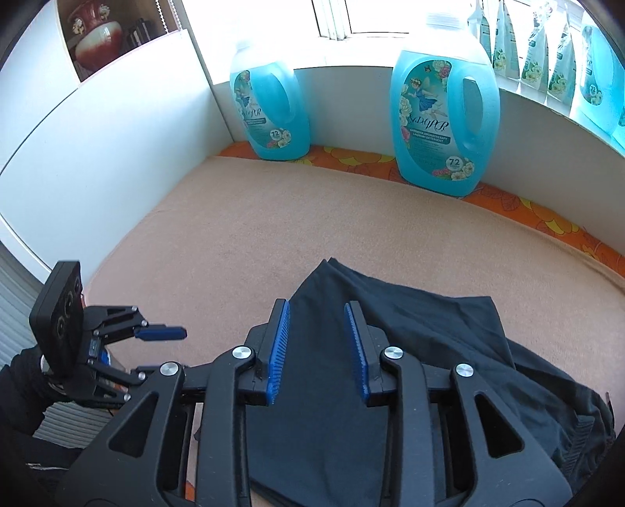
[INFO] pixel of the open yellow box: not in frame
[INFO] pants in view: yes
